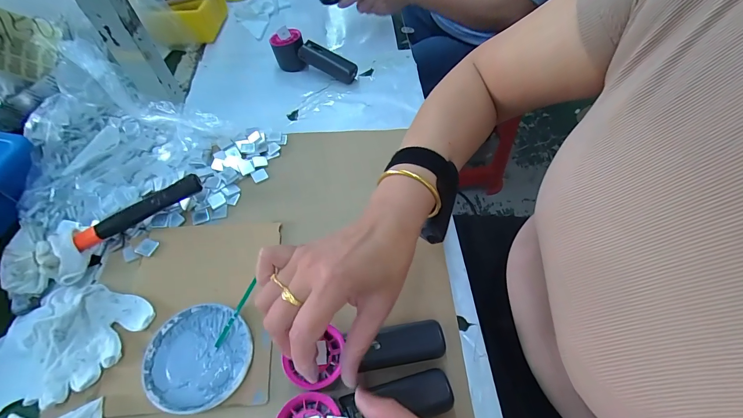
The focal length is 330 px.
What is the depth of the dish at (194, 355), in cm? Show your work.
Edge pixels: (143, 358), (252, 358)
Real span ≈ 11.2 cm
Apparent span = 252 - 143 = 109 px
Depth = focal length · real span / apparent span = 330 · 11.2 / 109 = 33.9 cm
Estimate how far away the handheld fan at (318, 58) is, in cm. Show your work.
Edge pixels: (271, 36), (350, 84)
Real span ≈ 16.5 cm
Apparent span = √((350 - 271)² + (84 - 36)²) = 92 px
Depth = focal length · real span / apparent span = 330 · 16.5 / 92 = 59.2 cm
